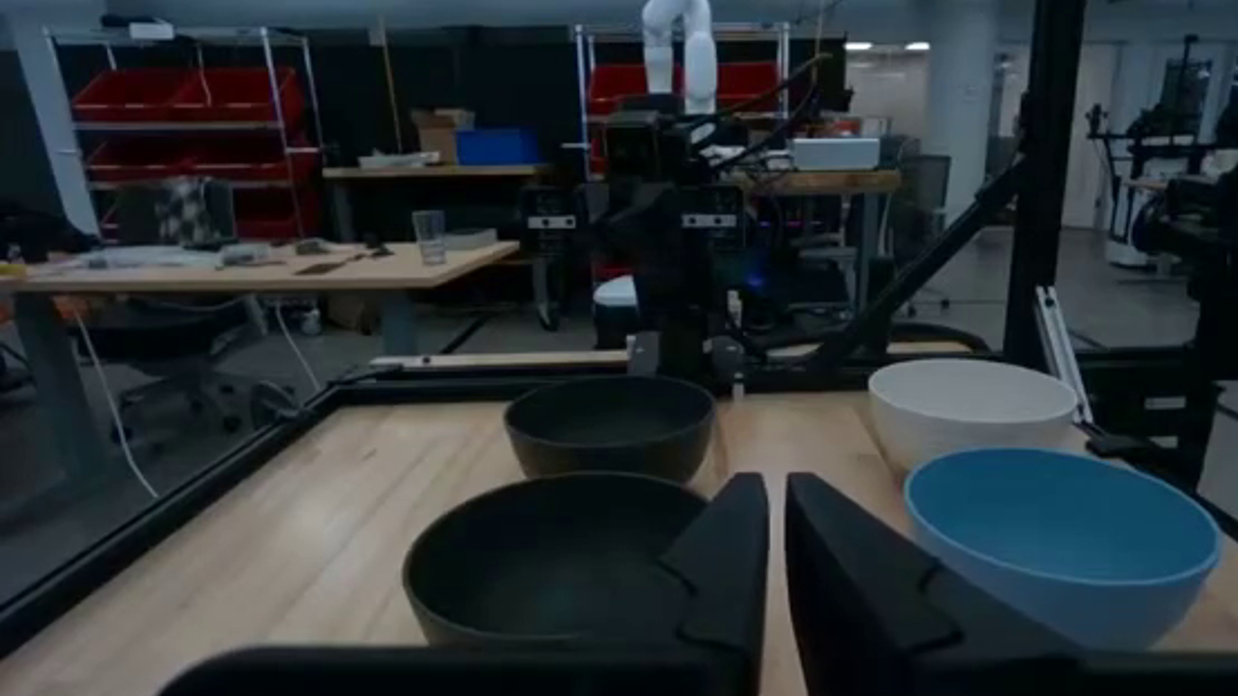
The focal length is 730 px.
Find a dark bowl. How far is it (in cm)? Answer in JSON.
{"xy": [623, 424], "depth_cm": 58.6}
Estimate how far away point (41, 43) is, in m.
4.272
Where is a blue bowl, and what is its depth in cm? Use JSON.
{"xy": [1082, 540], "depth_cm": 42.3}
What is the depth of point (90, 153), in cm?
437.4
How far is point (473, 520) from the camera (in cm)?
38.0
